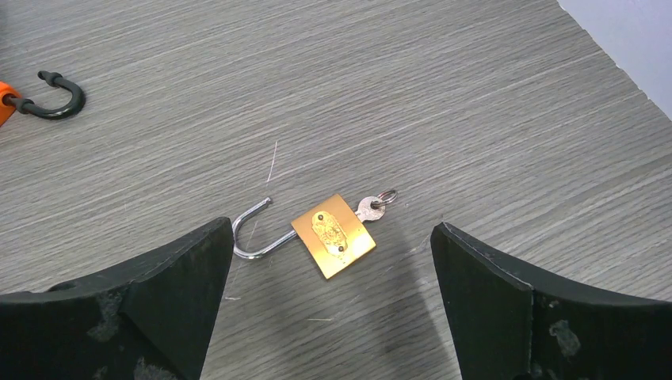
[request] Tell me how far into the scene the point at (24, 233) sits, measured from the camera. I need it in metres.
[reply] about 0.195 meters
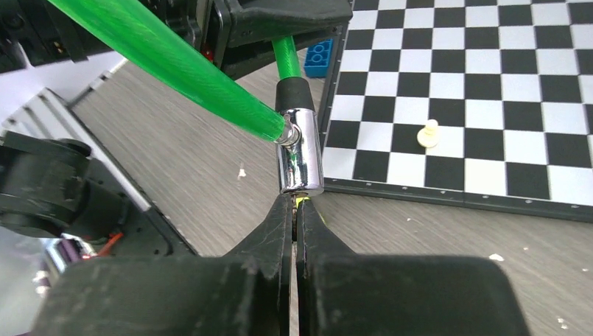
[request] Tell me how far into the scene the point at (202, 169) sits, measured from the camera. I need it in metres.
[reply] about 0.404 meters
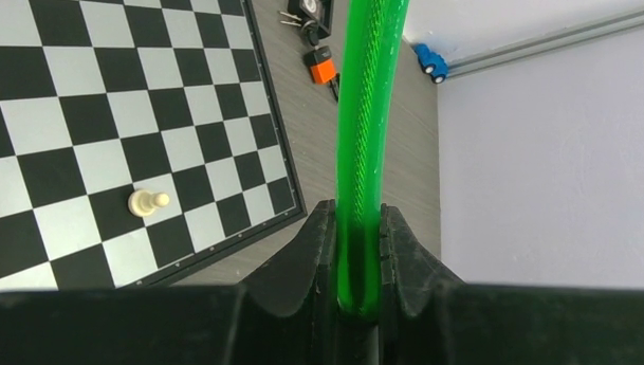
[request] Tell me how far into the scene the point at (280, 137) sits, measured from the camera. I need it in metres.
[reply] about 0.512 meters
